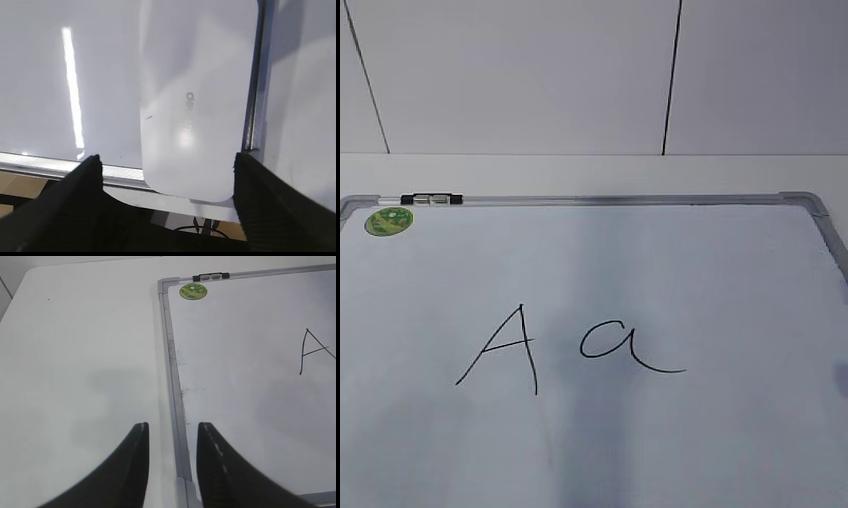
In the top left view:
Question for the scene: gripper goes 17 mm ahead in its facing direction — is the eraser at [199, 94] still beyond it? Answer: yes
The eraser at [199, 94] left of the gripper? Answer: no
